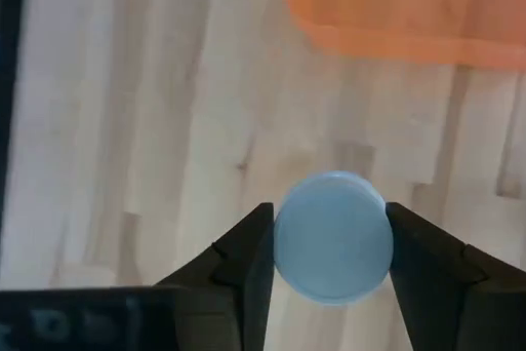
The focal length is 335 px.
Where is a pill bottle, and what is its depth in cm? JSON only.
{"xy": [334, 236], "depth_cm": 9.3}
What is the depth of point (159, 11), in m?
0.237
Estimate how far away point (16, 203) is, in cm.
25.6
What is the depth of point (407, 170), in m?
0.232
